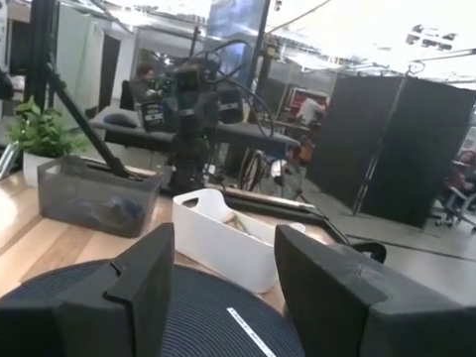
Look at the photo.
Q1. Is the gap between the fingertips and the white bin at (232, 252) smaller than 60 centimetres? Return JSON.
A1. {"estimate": true}

